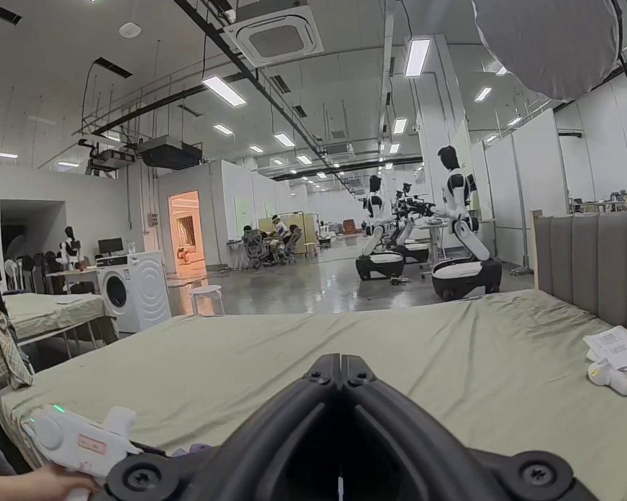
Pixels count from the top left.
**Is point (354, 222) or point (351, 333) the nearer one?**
point (351, 333)

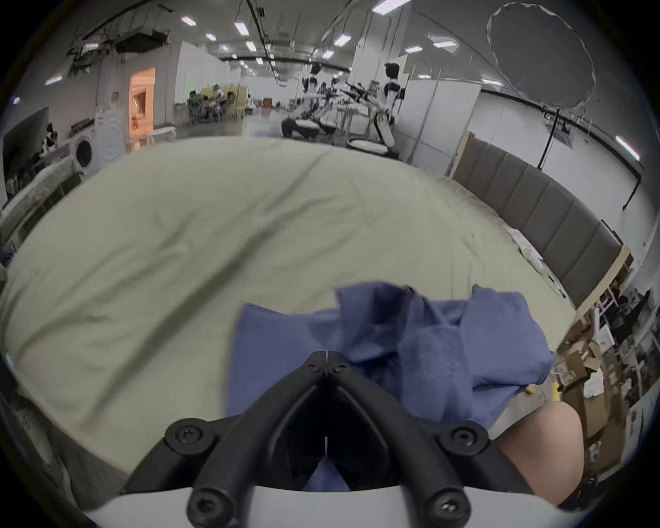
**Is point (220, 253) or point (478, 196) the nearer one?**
point (220, 253)

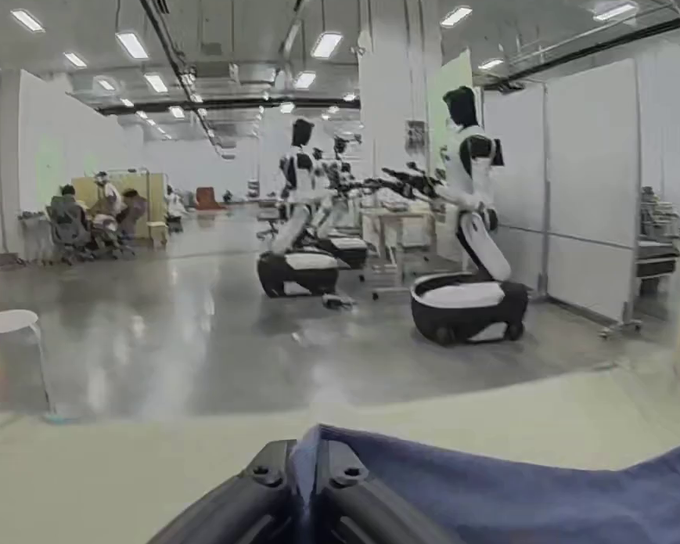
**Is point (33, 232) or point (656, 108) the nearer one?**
point (33, 232)

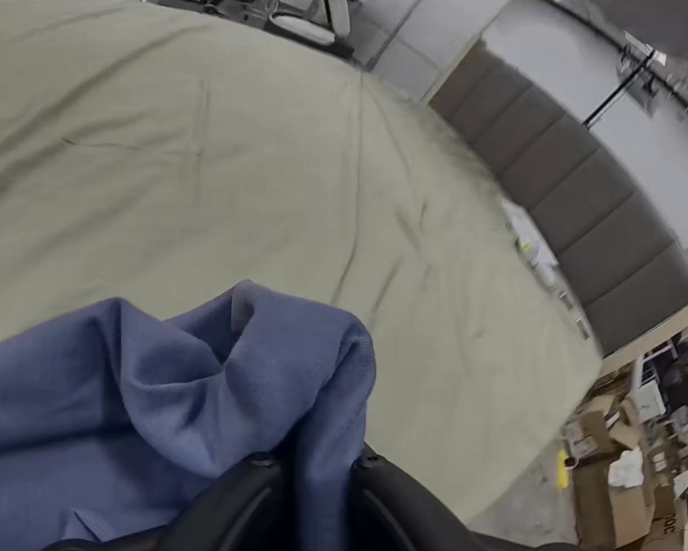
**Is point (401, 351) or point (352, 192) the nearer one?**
point (401, 351)

